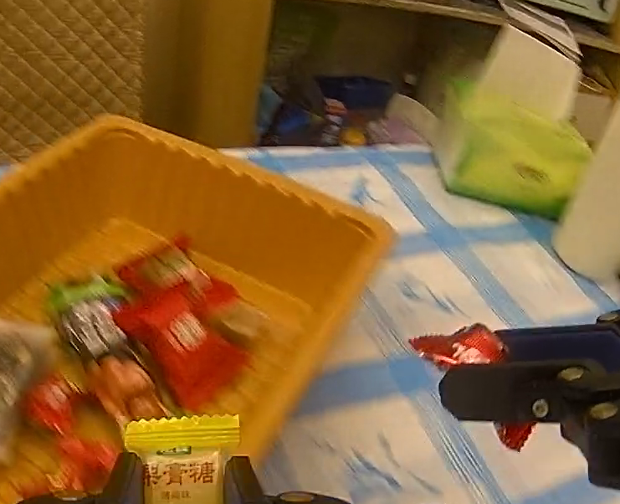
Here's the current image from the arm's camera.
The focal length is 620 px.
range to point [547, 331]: 20.8 centimetres
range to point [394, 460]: 31.9 centimetres
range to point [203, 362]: 31.5 centimetres
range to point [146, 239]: 41.5 centimetres
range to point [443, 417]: 35.2 centimetres
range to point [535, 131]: 53.7 centimetres
